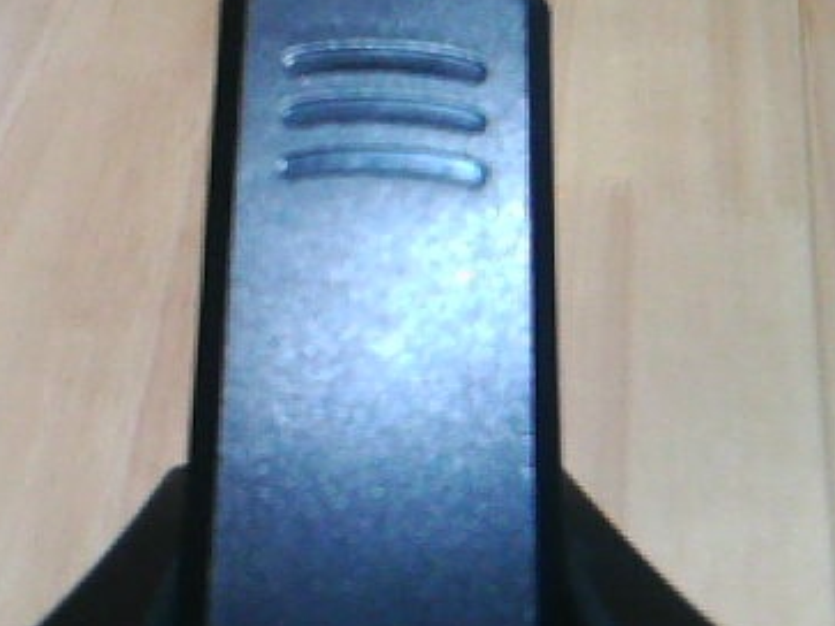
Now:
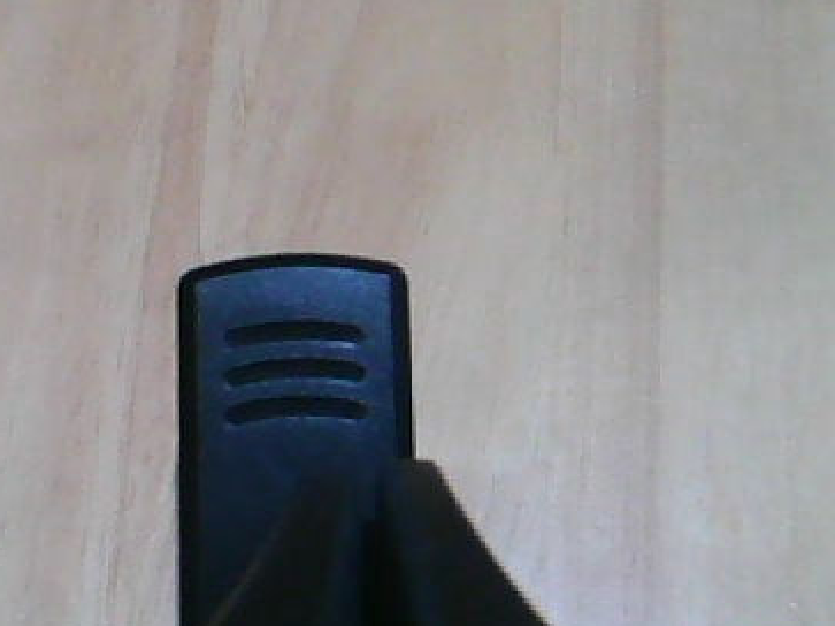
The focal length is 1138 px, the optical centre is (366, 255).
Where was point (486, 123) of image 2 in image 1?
hidden
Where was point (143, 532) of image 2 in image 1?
out of view
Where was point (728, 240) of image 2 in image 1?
[691, 433]
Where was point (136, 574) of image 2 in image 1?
out of view
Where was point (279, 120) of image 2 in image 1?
hidden
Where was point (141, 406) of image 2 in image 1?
hidden
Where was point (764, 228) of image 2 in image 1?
[726, 424]
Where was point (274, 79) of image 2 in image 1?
hidden
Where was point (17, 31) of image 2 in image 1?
[34, 206]
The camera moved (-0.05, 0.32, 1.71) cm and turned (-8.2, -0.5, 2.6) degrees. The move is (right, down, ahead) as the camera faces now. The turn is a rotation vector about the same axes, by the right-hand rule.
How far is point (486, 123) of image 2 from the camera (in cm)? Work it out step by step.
Same point in image 1: hidden, so can't triangulate
Depth by eye: about 27.6 cm
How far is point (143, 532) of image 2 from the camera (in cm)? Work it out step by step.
Same point in image 1: out of view, so can't triangulate
Depth by eye: about 22.8 cm
